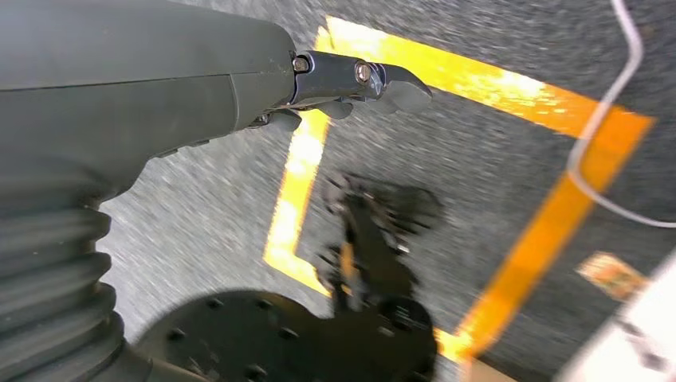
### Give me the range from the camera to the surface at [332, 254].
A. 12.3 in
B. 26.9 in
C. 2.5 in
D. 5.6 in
B

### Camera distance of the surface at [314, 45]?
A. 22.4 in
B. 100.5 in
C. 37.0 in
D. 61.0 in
A

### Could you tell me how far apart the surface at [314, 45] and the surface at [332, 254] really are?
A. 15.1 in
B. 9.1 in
A

